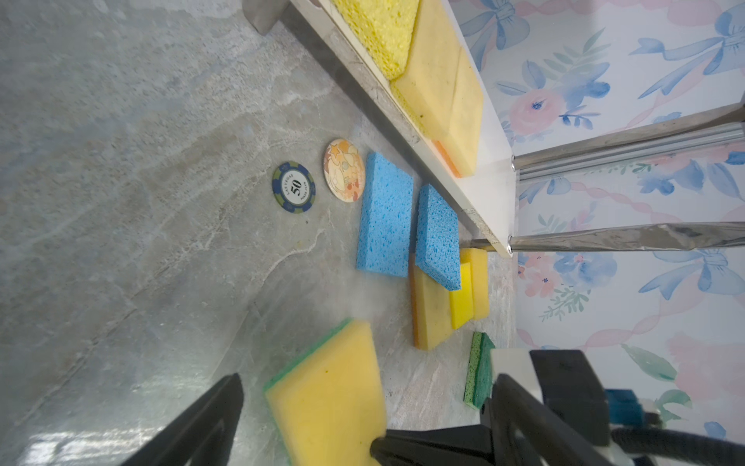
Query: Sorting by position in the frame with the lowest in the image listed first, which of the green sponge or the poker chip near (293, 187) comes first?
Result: the green sponge
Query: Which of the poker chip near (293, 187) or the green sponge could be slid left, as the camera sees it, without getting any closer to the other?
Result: the poker chip
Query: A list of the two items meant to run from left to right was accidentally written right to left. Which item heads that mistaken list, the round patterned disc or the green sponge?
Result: the green sponge
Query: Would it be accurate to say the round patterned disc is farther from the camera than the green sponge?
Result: no
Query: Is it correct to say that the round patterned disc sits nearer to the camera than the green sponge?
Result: yes
